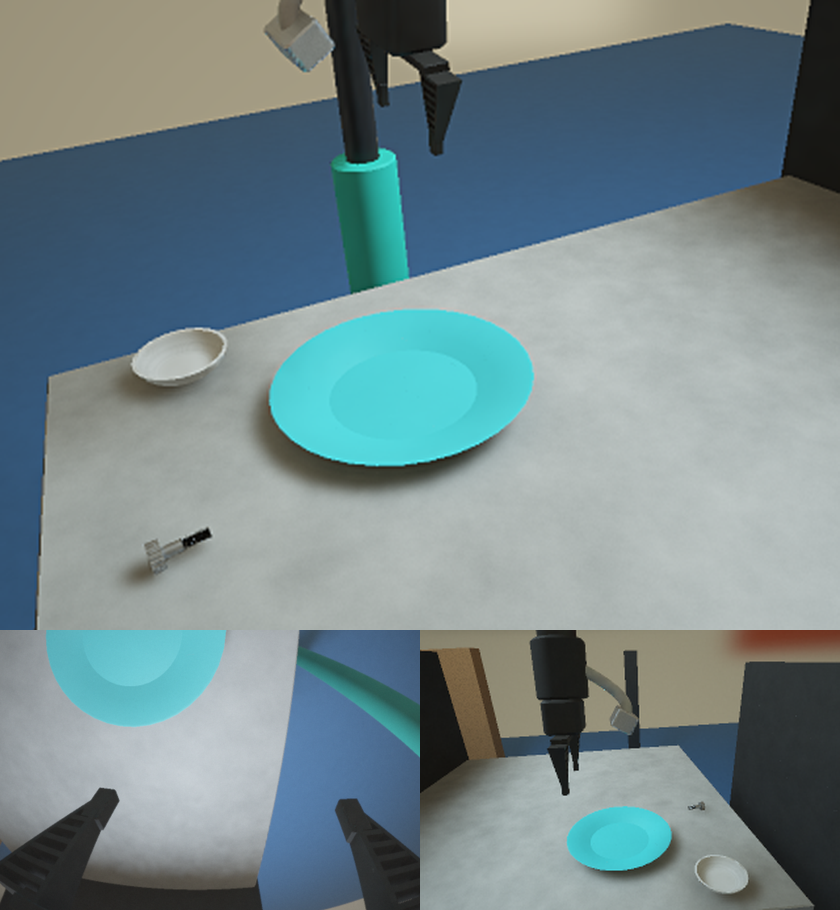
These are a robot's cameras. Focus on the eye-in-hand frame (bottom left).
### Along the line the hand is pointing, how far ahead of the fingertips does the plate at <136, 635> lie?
It's 161 mm.

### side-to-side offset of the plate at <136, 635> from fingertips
Should be 102 mm to the left.

